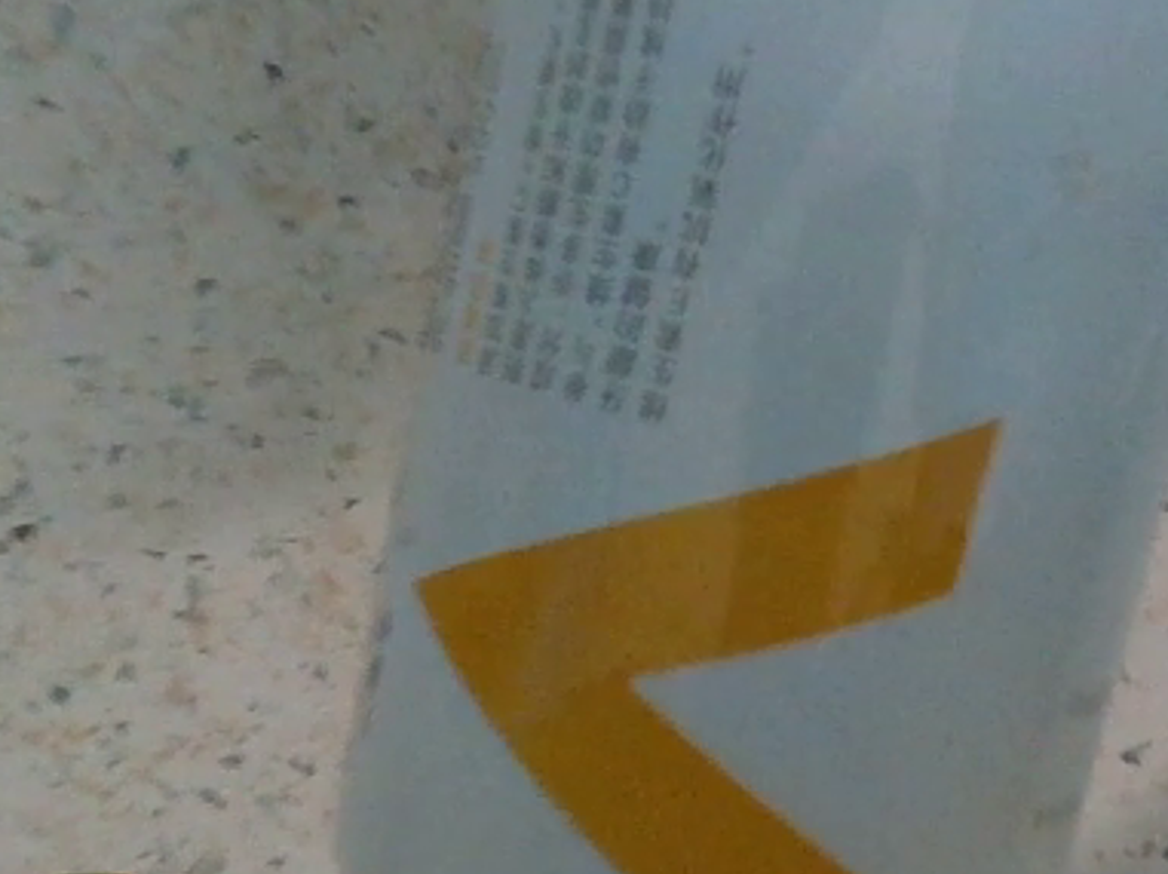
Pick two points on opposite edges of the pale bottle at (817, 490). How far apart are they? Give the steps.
Real span ~ 5.8 cm
Endpoints: (417, 408), (1144, 558)
Span in the image = sqrt((1144 - 417)**2 + (558 - 408)**2) = 742 px
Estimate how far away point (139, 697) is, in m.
0.147
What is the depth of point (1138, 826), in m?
0.152
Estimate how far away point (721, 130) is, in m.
0.079
